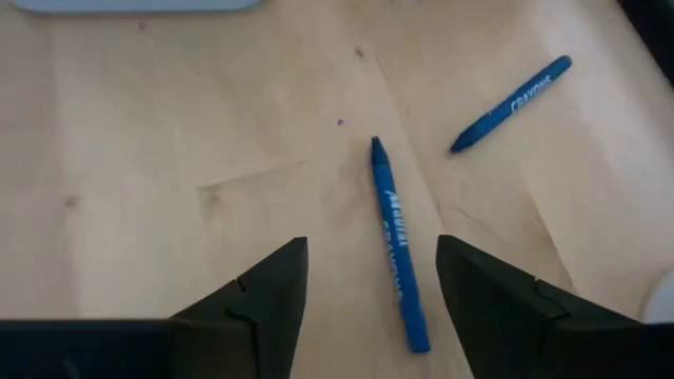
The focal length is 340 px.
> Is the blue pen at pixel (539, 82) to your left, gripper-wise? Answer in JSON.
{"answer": false}
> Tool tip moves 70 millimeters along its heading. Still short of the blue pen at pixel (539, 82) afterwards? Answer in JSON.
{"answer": true}
